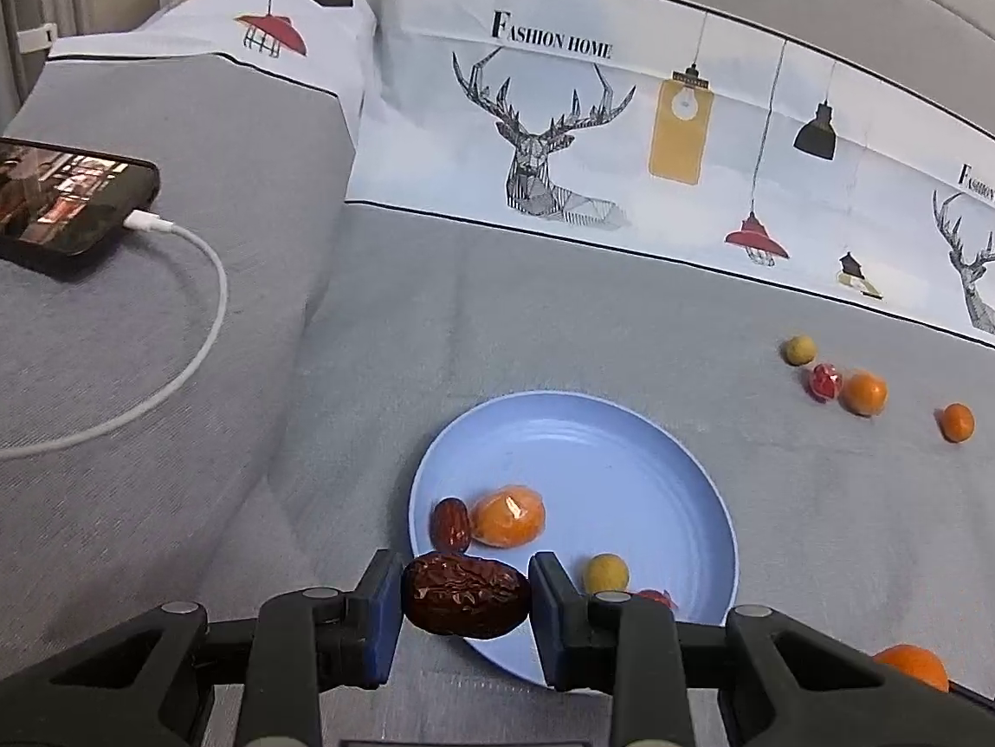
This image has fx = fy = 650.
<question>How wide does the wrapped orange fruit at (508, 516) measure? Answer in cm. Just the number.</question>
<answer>4.1</answer>
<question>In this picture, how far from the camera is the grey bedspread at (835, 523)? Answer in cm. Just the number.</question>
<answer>41.5</answer>
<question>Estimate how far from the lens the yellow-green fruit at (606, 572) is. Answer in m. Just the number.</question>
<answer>0.344</answer>
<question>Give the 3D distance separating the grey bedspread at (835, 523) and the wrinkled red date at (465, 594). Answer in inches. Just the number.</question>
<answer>15.3</answer>
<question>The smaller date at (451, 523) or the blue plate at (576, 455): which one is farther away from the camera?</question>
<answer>blue plate</answer>
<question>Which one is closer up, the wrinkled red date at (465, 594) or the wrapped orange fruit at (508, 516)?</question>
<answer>wrinkled red date</answer>
